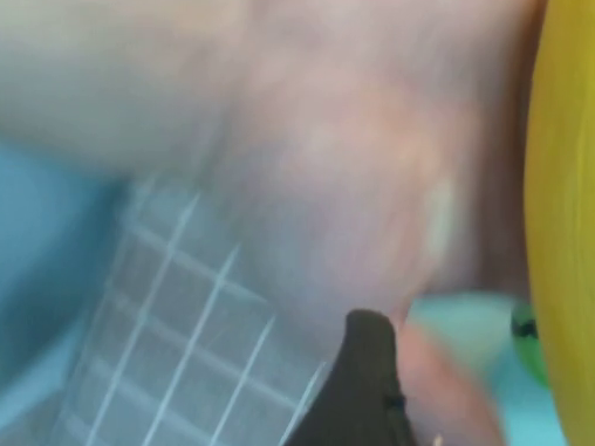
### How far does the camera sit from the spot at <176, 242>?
Close to 53.9 centimeters.

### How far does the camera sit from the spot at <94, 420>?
Close to 58.9 centimeters.

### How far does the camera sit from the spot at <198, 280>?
Close to 53.2 centimeters.

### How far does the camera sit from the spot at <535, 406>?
Close to 40.9 centimeters.

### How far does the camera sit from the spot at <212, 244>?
Close to 52.5 centimeters.

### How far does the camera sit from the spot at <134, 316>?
Close to 56.3 centimeters.

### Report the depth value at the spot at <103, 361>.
58.1 centimeters, roughly.

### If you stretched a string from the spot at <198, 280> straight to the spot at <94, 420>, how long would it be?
It's about 16.1 centimeters.

